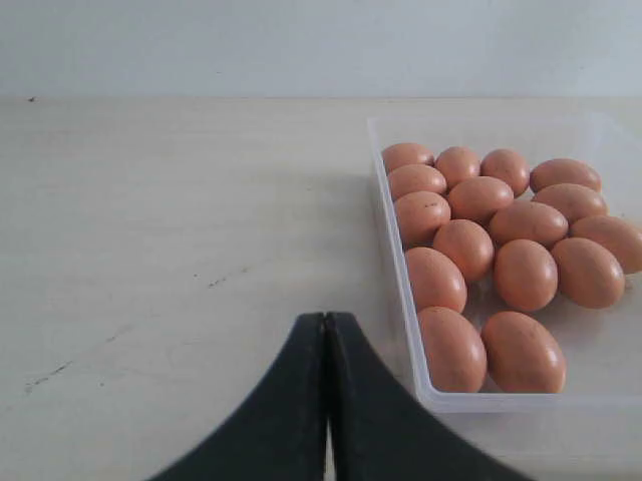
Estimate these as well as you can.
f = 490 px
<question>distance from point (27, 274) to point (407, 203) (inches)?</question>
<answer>11.3 inches</answer>
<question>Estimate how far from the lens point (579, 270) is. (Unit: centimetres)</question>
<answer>33.6 centimetres</answer>
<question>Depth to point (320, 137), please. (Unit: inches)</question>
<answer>22.4 inches</answer>
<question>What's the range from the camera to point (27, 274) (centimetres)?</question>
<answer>36.3 centimetres</answer>
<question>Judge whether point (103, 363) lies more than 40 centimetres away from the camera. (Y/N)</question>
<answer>N</answer>
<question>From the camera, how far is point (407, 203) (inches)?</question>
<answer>15.1 inches</answer>
